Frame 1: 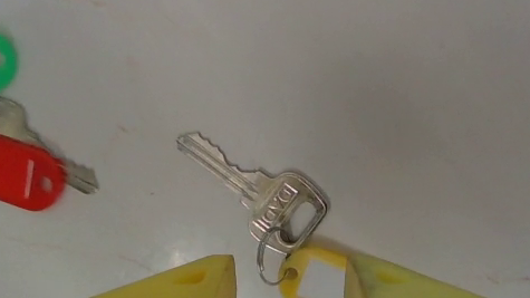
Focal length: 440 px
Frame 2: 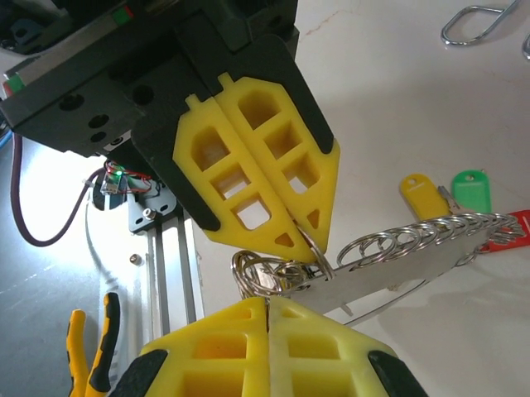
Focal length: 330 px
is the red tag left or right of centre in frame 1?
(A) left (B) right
A
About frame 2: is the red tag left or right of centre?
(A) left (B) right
B
